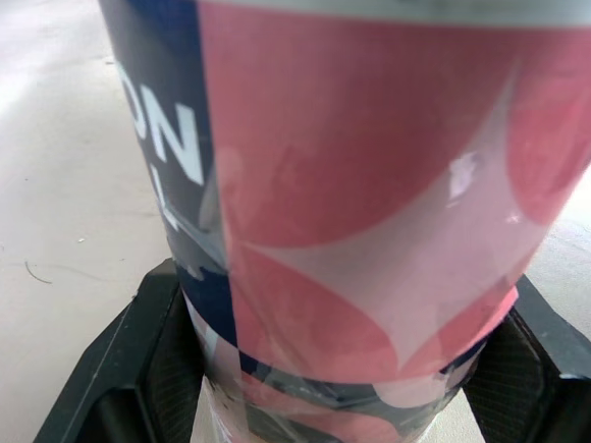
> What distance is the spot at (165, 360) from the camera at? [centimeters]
6 cm
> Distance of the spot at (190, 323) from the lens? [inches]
3 in
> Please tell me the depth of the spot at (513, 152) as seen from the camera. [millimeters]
42 mm
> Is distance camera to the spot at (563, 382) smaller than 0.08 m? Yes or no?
yes
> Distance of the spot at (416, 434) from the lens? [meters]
0.07 m
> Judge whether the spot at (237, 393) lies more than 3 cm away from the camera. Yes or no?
yes
